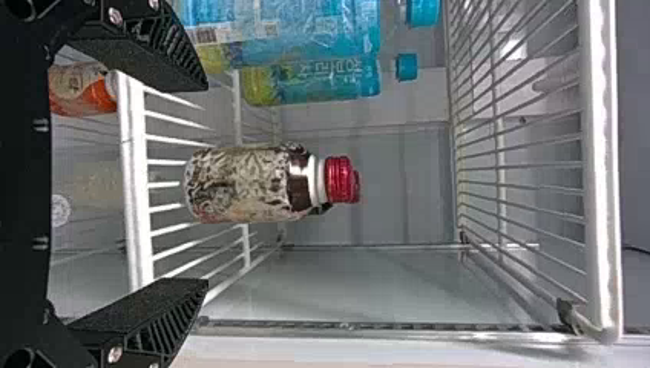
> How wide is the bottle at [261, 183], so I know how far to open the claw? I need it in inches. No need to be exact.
I'd put it at 2 inches.
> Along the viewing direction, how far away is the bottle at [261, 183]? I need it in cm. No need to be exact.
25 centimeters from the camera.
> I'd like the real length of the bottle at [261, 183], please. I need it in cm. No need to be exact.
It's about 13 centimeters long.
